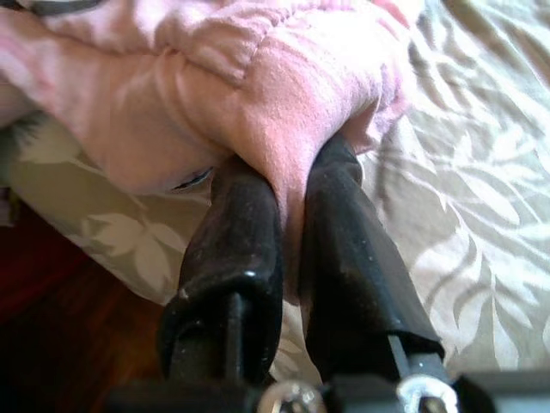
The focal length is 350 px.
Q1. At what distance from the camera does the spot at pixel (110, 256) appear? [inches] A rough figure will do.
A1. About 10 inches.

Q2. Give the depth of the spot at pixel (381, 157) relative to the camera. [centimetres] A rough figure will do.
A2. About 23 centimetres.

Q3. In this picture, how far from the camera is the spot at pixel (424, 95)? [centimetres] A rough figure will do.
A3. About 25 centimetres.

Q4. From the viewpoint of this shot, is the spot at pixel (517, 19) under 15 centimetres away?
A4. No.

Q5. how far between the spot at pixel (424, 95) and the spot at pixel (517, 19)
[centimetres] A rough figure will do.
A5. About 11 centimetres.

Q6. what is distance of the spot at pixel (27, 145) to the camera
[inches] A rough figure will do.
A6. About 10 inches.

